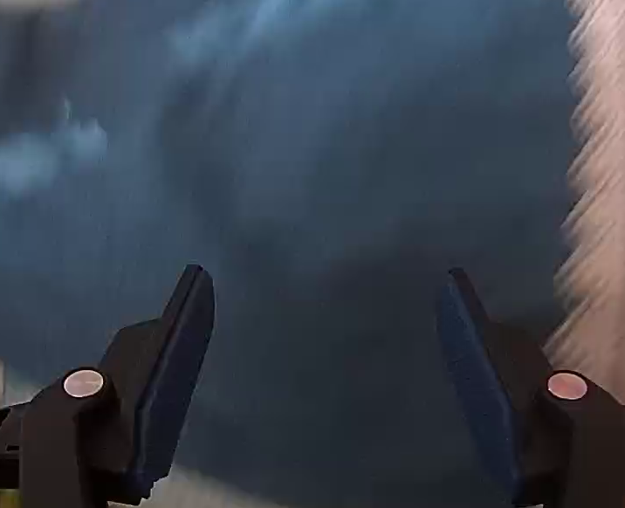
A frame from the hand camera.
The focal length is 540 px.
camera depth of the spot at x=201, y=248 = 17.4 centimetres.
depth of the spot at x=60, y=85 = 23.0 centimetres.
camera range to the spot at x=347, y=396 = 14.6 centimetres.
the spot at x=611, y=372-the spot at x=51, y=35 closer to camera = The spot at x=611, y=372.
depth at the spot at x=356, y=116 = 18.3 centimetres.
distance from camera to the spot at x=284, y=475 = 14.7 centimetres.
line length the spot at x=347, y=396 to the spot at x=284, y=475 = 3.1 centimetres.
